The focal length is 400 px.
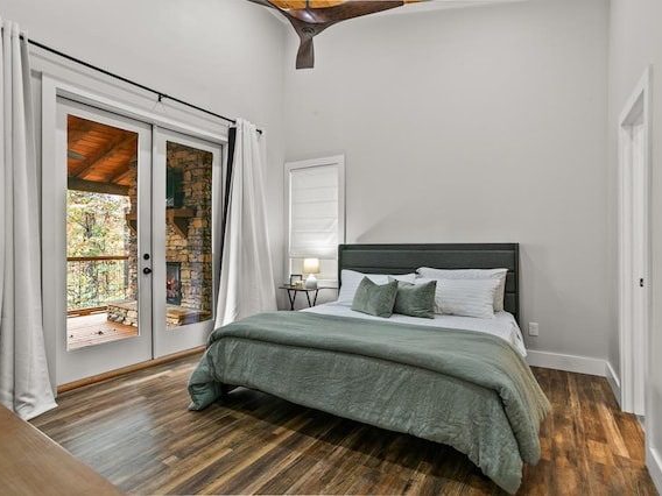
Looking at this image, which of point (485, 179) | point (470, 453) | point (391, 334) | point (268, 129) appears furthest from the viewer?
point (268, 129)

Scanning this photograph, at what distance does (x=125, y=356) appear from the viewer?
3.47m

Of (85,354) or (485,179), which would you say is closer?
(85,354)

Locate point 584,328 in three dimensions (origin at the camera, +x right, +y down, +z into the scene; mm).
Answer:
(2217, 709, 3513)

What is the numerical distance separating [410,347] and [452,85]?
9.84ft

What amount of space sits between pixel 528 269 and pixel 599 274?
1.78ft

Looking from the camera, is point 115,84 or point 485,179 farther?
point 485,179

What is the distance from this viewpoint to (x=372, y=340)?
7.58 ft

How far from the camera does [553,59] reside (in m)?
3.62

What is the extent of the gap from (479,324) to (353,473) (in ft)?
4.97

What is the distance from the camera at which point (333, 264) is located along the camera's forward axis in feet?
15.7

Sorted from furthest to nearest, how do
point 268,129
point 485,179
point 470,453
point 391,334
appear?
point 268,129
point 485,179
point 391,334
point 470,453

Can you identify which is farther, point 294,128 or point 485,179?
point 294,128

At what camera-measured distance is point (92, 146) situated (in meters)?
3.28

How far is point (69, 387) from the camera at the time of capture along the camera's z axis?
303cm

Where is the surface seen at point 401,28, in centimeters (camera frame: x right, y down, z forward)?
(76, -238, 432)

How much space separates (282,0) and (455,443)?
2811mm

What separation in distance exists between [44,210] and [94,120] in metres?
0.89

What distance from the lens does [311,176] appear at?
16.1ft

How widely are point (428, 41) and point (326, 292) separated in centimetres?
297

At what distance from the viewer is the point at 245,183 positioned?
4.31m

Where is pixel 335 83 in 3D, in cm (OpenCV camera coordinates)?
(5, -196, 472)

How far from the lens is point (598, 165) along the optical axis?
3.44 meters
